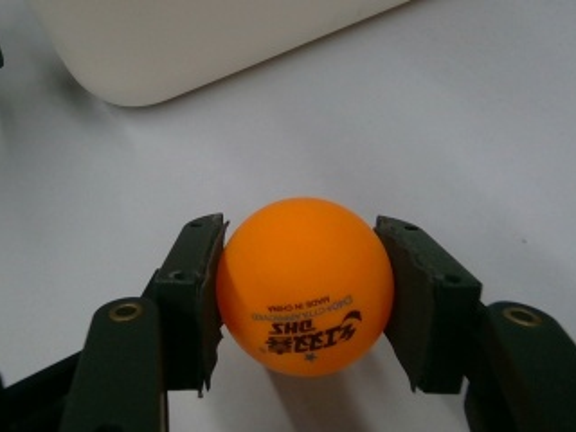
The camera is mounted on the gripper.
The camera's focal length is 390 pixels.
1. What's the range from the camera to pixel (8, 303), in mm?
approx. 133 millimeters
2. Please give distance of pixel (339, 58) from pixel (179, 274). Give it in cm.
approx. 16.5 centimeters
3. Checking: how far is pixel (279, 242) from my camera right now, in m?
approx. 0.069 meters
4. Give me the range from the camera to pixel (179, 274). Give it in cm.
approx. 6.5 centimeters
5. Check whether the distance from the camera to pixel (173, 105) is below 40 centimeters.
yes
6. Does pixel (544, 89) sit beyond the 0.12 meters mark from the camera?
yes
